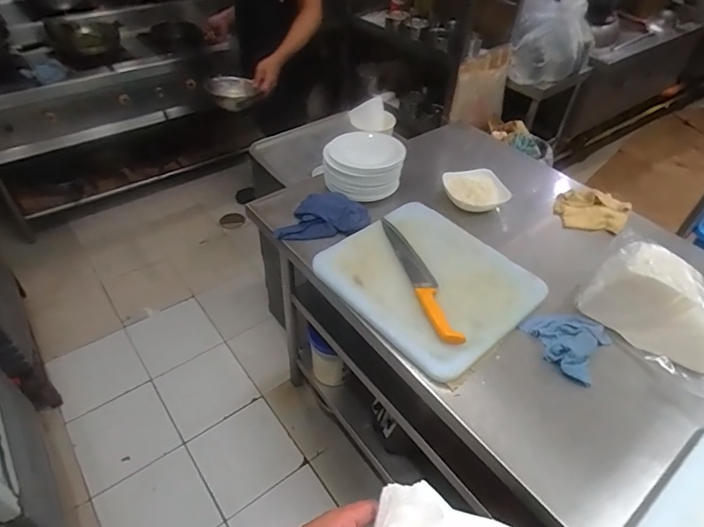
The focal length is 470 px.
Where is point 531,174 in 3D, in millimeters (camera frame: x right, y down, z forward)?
(660, -326, 1720)

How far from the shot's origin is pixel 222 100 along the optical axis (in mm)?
1436

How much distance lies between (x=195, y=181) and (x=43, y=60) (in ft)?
2.918

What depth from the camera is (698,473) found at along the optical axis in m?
0.689

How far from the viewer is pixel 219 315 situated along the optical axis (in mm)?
1971

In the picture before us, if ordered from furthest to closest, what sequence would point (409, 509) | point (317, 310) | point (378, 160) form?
point (317, 310) → point (378, 160) → point (409, 509)

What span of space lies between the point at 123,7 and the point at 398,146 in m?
1.870

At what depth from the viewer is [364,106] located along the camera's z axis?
153.4cm

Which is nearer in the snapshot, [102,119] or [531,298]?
[531,298]

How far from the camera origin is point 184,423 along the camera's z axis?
5.306 feet

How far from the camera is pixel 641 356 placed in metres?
0.864

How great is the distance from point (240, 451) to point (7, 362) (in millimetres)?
787

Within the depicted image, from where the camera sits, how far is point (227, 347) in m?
1.858

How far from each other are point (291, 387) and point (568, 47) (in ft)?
5.819

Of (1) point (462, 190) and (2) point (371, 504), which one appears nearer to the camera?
(2) point (371, 504)

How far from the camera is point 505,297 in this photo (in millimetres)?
923

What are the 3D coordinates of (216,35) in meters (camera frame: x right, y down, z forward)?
(-0.589, -0.996, 2.039)

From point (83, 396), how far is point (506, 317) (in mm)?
1495

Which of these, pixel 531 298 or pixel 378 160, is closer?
pixel 531 298

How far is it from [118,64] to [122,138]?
0.437 meters

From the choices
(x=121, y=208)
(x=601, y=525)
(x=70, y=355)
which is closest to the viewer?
(x=601, y=525)

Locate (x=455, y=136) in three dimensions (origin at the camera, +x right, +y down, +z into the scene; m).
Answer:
(0.344, -0.424, 1.558)

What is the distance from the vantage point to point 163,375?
5.699 ft
